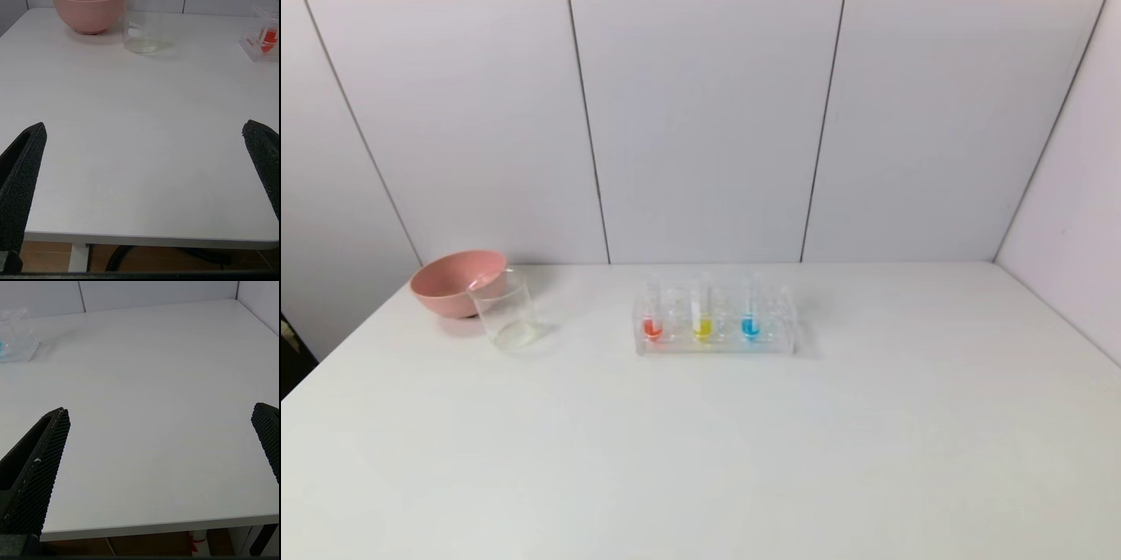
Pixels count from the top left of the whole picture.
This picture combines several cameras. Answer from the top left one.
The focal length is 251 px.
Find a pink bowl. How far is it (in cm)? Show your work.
Position in the image: (90, 13)
Edge pixels: (59, 17), (119, 17)
Span in the image = 119 - 59 = 60 px
True span: about 12.0 cm
Depth = focal length * true span / span in the image = 251 * 12.0 / 60 = 50.2 cm
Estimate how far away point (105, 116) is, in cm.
32.9
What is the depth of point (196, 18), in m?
0.594
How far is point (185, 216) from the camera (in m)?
0.229
